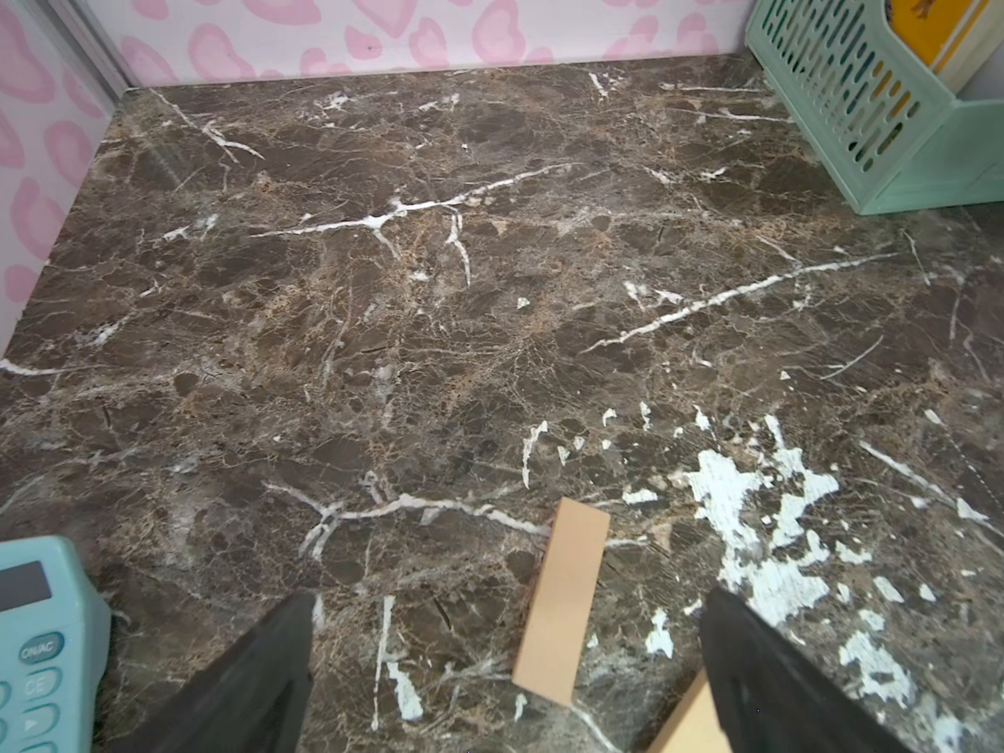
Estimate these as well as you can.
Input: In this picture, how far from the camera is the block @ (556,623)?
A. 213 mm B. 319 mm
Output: A. 213 mm
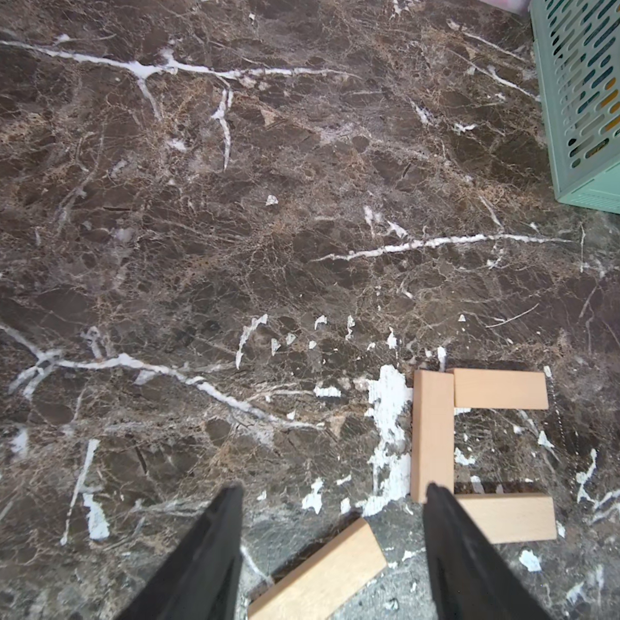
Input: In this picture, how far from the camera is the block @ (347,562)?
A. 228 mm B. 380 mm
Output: A. 228 mm
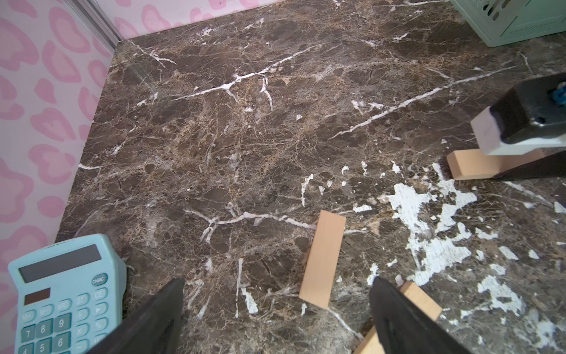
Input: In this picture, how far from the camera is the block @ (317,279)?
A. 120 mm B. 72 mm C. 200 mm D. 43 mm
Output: C. 200 mm
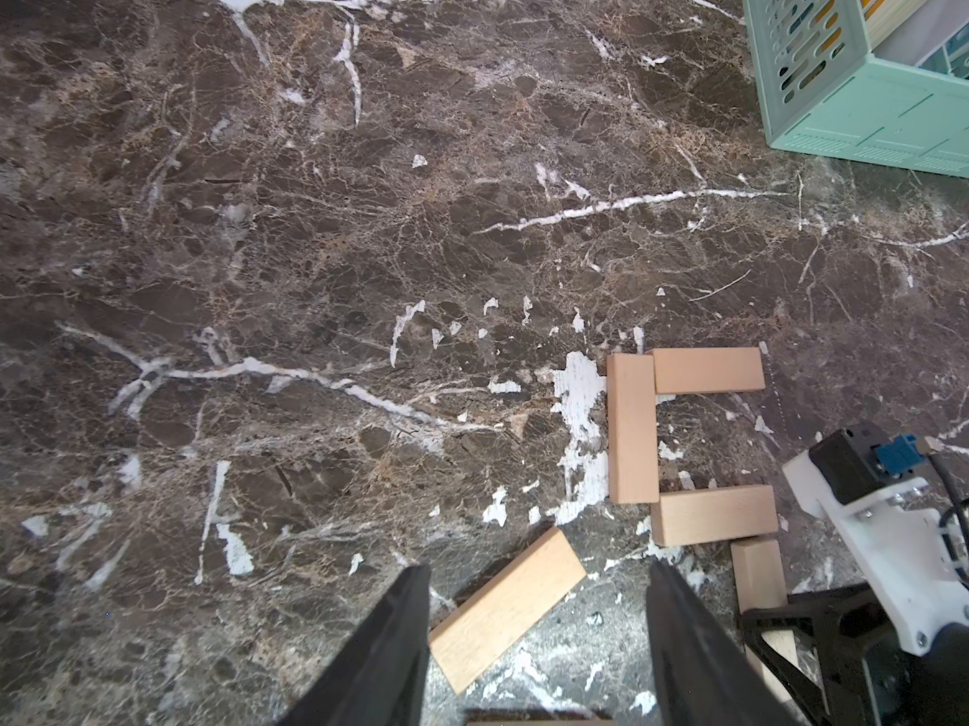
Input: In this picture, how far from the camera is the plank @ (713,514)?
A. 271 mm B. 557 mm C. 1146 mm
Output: A. 271 mm
